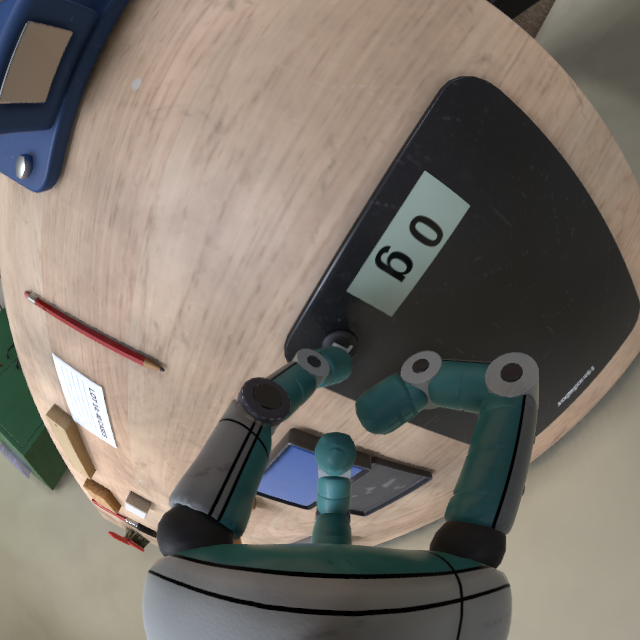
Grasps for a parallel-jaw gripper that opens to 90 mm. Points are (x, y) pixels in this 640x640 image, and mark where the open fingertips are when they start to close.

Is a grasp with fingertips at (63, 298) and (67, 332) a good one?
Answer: Yes

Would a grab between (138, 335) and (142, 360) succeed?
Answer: No

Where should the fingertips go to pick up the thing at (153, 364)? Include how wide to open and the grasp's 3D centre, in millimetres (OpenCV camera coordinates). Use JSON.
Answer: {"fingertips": [[76, 311], [82, 335]], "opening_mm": 23, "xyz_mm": [-191, 3, 160]}

